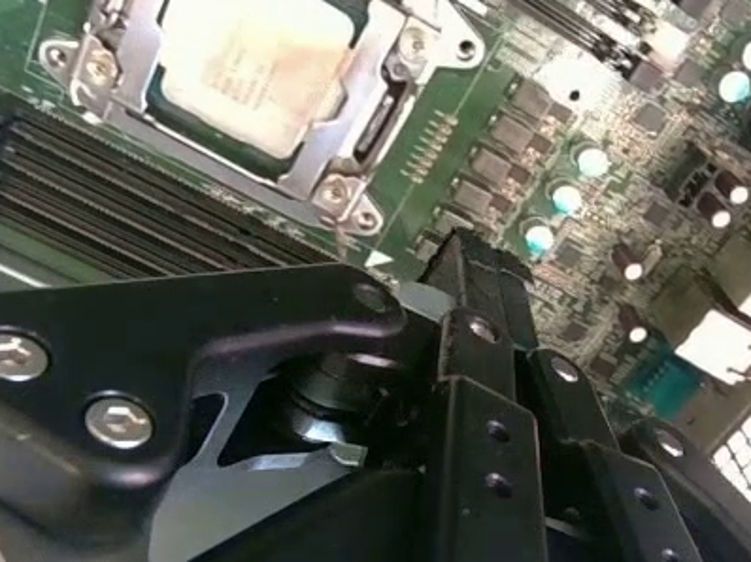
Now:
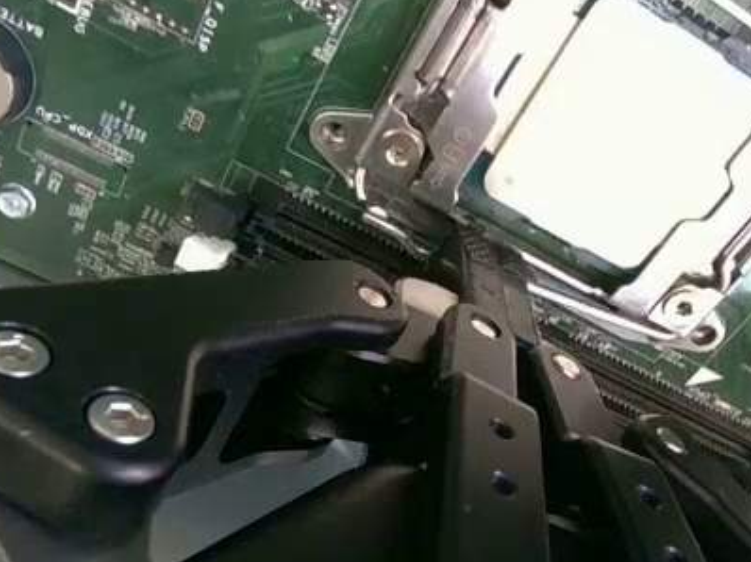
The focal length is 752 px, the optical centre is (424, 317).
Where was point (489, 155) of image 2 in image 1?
[163, 68]
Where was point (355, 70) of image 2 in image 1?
[66, 9]
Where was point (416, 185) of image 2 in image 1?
[114, 93]
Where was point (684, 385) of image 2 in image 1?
[363, 266]
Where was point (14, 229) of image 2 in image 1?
out of view
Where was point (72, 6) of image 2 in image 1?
out of view
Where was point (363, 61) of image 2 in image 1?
[70, 1]
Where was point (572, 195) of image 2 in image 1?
[228, 99]
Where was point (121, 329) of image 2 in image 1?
on the gripper
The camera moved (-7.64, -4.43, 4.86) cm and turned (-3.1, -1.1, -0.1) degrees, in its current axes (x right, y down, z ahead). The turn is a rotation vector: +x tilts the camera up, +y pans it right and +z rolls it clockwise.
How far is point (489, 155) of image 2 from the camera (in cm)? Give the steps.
Same point in image 1: (163, 68)
Lens distortion: small
Without the rotation = (163, 68) rotated by (3.1, 1.1, 0.1) degrees = (175, 23)
Parallax in x = 175 - 489 = -314 px
Pixels from centre = 175 - 424 = -249 px
Depth = (focal length * move right - pixels from centre * move ahead) / parallax = (752 * (-7.64) - (-249) * 4.86) / (-314) = (-5745.28 - (-1210.14)) / (-314) = -4535.14 / (-314) = 14.4 cm
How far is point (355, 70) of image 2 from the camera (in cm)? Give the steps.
Same point in image 1: (66, 9)
Lens distortion: small
Without the rotation = (66, 9) rotated by (3.1, 1.1, 0.1) degrees = (76, -37)
Parallax in x = 76 - 355 = -279 px
Pixels from centre = 76 - 424 = -348 px
Depth = (focal length * move right - pixels from centre * move ahead) / parallax = (752 * (-7.64) - (-348) * 4.86) / (-279) = (-5745.28 - (-1691.28)) / (-279) = -4054 / (-279) = 14.5 cm
